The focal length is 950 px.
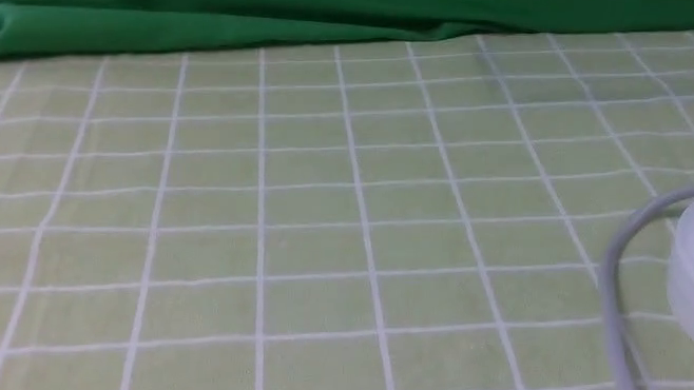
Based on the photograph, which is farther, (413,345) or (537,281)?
(537,281)

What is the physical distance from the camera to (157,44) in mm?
624

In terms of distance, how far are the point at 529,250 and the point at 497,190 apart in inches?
2.13

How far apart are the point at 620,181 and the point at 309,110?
181 millimetres

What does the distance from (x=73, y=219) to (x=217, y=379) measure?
0.454 ft

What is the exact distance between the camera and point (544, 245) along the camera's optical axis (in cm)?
42.4

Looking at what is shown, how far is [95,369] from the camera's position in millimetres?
361

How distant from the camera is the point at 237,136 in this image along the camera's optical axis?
0.522 m

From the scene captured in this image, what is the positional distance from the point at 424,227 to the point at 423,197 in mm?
28

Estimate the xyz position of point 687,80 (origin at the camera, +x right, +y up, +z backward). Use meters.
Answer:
(0.207, 0.070, -0.574)

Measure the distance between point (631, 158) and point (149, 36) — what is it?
0.314 metres

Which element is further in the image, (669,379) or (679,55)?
(679,55)

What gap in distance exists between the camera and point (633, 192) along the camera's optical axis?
46.2 cm

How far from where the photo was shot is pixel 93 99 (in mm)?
565

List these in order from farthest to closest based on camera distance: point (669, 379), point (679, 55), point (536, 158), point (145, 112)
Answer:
point (679, 55)
point (145, 112)
point (536, 158)
point (669, 379)

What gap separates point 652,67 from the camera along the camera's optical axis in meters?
0.590

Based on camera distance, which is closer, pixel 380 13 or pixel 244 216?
pixel 244 216

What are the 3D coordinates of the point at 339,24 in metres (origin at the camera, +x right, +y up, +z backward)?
(-0.005, 0.113, -0.638)

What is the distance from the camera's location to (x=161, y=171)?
0.491 meters

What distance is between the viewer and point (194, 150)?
509mm

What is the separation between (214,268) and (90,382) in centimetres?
8.0

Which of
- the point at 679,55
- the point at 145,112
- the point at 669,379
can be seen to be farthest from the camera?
the point at 679,55

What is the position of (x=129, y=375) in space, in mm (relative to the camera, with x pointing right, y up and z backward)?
(-80, -67, -357)
